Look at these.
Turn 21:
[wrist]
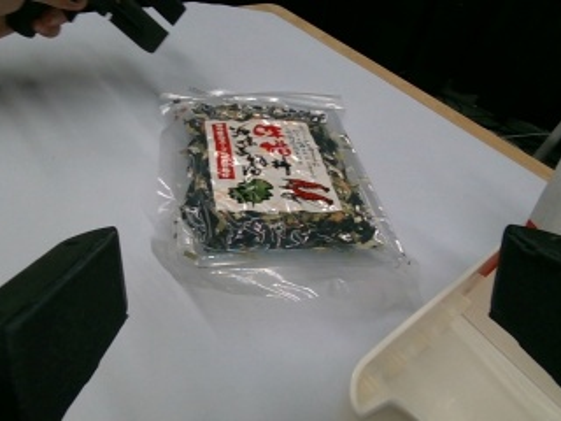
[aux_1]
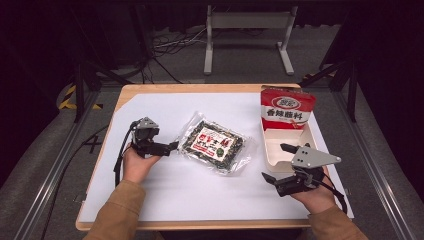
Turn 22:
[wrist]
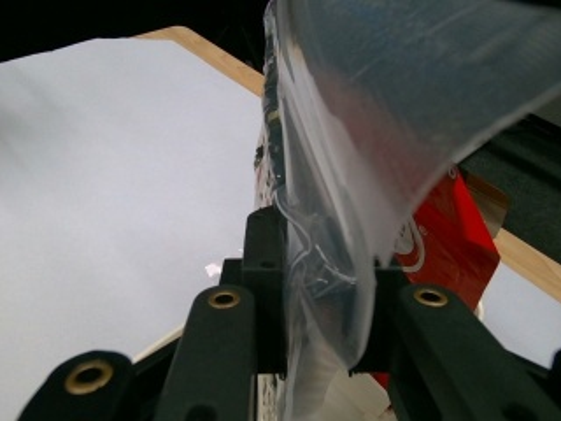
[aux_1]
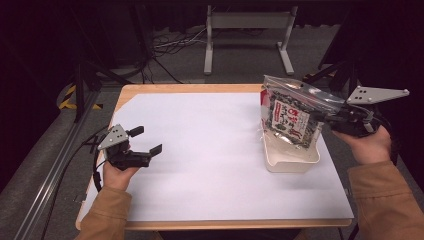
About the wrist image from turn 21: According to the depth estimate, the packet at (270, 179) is 0.306 meters from the camera.
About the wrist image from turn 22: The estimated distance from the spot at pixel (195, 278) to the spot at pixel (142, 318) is 0.059 meters.
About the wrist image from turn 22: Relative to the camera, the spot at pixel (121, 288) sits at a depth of 0.344 meters.
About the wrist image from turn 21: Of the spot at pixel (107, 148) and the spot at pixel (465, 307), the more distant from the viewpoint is the spot at pixel (107, 148).
